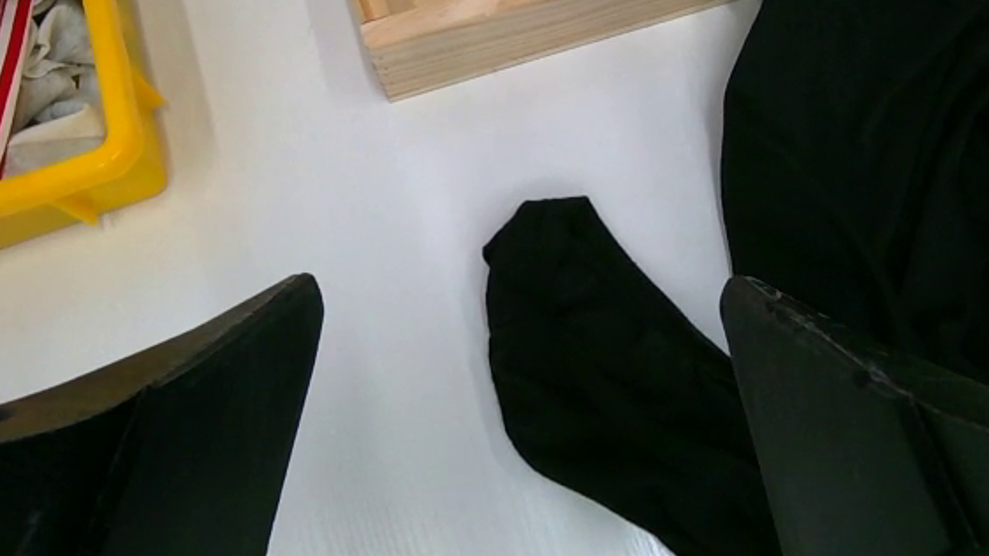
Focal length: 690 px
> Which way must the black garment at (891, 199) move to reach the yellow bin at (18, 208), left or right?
left
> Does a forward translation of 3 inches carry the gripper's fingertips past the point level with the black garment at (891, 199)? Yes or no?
no
